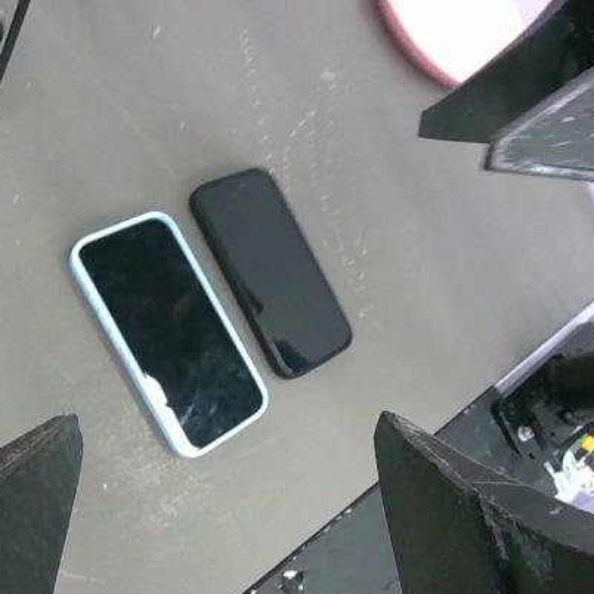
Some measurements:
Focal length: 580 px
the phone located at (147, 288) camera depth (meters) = 0.361
